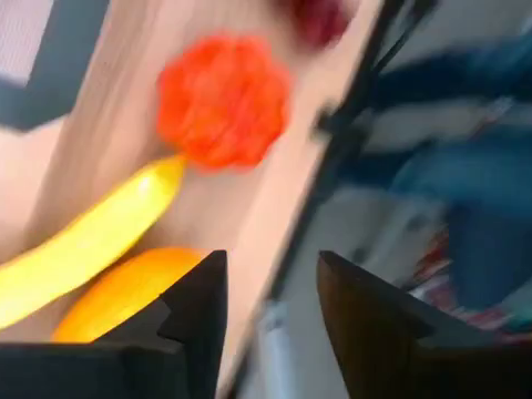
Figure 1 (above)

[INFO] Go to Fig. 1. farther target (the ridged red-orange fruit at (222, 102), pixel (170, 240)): Pixel (170, 240)
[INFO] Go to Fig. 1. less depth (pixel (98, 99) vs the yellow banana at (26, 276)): The yellow banana at (26, 276)
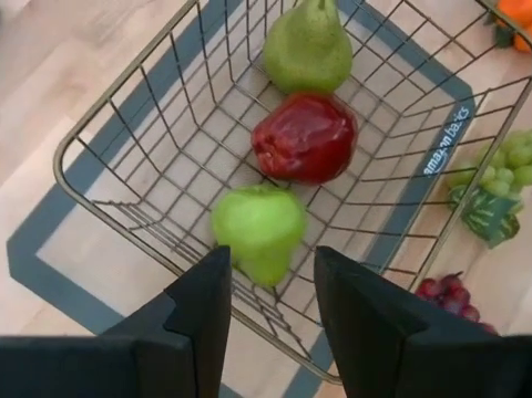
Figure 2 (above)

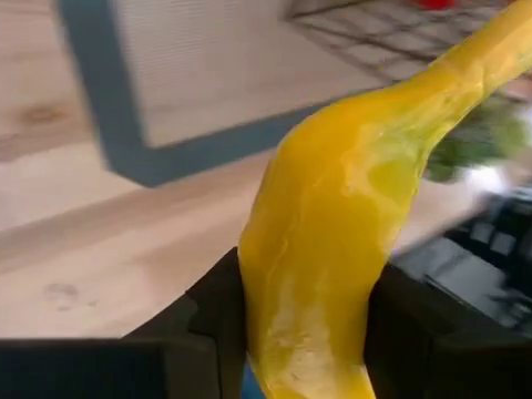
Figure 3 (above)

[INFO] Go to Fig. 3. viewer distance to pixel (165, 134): 8.0 inches
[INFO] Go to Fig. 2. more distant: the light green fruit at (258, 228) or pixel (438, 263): Pixel (438, 263)
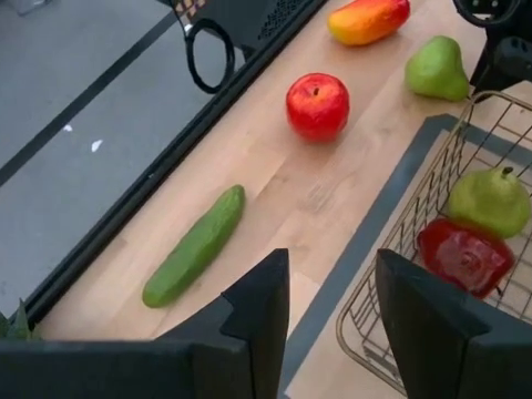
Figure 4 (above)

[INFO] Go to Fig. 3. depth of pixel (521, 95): 16.6 inches
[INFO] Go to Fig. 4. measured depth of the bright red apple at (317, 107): 16.0 inches
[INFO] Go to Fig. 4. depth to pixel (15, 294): 53.6 inches
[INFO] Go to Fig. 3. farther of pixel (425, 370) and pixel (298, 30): Pixel (298, 30)
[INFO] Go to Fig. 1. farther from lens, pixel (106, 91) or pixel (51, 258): Pixel (106, 91)
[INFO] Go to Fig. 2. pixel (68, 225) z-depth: 11.5 inches
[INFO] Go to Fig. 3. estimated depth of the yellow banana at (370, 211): 3.0 inches
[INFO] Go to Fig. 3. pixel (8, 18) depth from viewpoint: 5.6 inches
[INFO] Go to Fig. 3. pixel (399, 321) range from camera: 2.7 inches
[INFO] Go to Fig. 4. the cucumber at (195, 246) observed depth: 15.8 inches
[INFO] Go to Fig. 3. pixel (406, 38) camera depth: 10.8 inches
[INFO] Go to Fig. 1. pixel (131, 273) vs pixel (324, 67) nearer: Pixel (131, 273)
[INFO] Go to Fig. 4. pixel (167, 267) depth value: 15.6 inches
